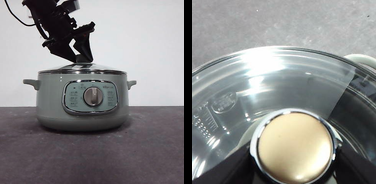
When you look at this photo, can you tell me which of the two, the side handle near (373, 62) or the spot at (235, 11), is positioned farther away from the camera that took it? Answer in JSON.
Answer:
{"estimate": "spot at (235, 11)"}
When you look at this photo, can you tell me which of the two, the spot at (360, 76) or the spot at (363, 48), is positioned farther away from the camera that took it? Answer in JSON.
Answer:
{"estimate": "spot at (363, 48)"}
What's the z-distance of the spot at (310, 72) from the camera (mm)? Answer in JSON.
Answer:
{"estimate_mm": 220}
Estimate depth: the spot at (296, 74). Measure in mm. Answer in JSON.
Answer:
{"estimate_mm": 220}
